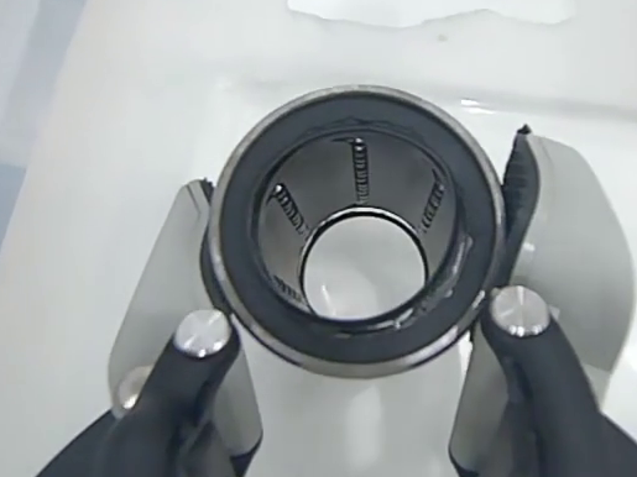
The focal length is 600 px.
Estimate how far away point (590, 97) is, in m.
0.20
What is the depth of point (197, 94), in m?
0.21
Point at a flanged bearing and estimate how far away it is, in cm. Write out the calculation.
Pixel: (416, 150)
Opposite edges: (298, 365), (413, 97)
Size in the image = sqrt((413 - 298)**2 + (365 - 97)**2) = 292 px
Actual size ~ 5.3 cm
Depth = focal length * actual size / size in the image = 600 * 5.3 / 292 = 10.9 cm
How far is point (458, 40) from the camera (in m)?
0.18
